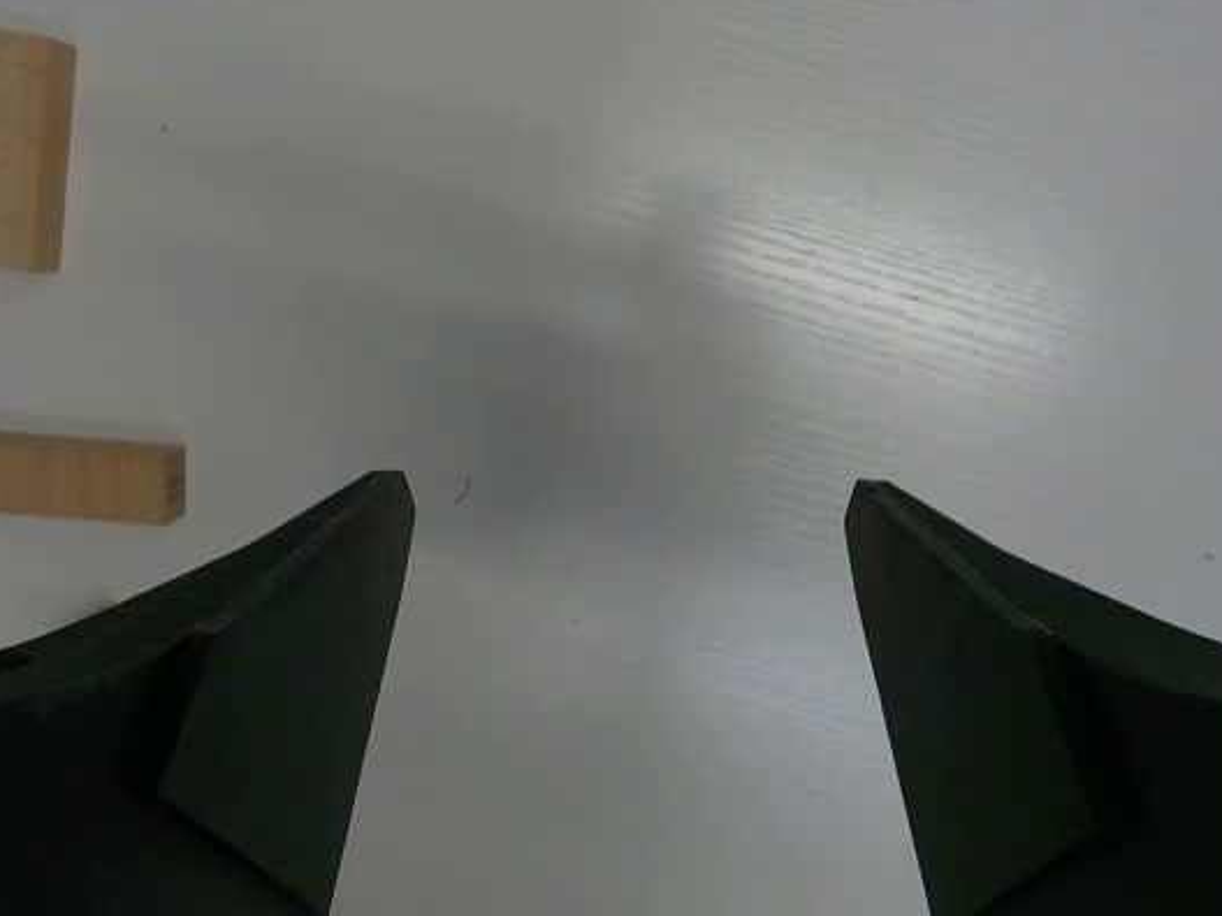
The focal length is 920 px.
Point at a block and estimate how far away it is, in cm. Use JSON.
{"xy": [22, 98], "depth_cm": 28.3}
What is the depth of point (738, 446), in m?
0.30
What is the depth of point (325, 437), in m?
0.31
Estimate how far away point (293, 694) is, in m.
0.10
